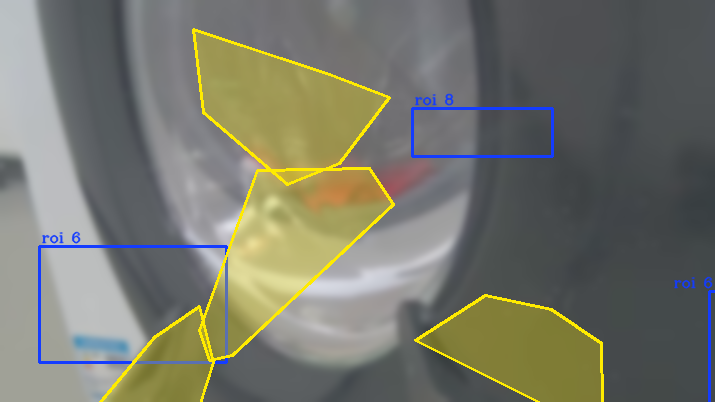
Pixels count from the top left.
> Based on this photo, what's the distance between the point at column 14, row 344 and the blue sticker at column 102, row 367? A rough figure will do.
8 in
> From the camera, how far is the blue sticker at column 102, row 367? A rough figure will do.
20 in
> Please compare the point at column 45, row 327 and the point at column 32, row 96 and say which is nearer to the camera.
the point at column 32, row 96
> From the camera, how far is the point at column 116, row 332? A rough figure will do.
19 in
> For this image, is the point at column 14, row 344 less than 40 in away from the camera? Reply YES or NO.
YES
